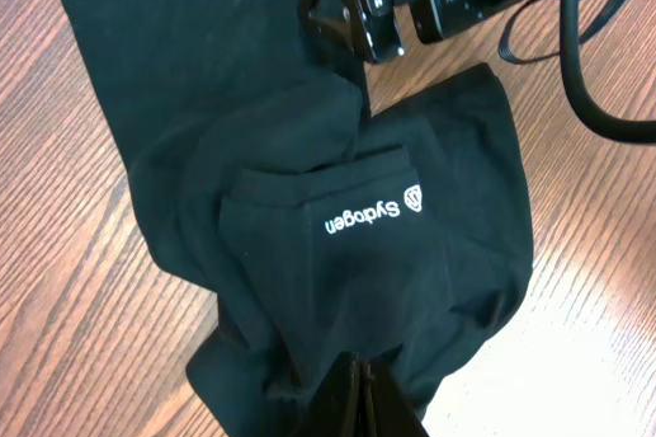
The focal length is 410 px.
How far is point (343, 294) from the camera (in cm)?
28.7
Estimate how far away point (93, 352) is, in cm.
29.2
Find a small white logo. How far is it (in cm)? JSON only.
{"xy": [414, 198], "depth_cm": 30.2}
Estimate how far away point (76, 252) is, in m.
0.29
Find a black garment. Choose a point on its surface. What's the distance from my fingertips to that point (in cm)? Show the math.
Where the fingertips would meet: at (359, 372), depth ≈ 9.5 cm
Black garment: at (258, 150), depth ≈ 28.2 cm
Ahead = object depth − fingertip depth = 28.2 − 9.5 = 18.7 cm
Right of the fingertips ≈ -7.1 cm
Down from the fingertips ≈ -8.5 cm
Straight-line distance = √(ahead² + right² + down²) = √(18.7² + (-7.1)² + (-8.5)²) = 21.7 cm
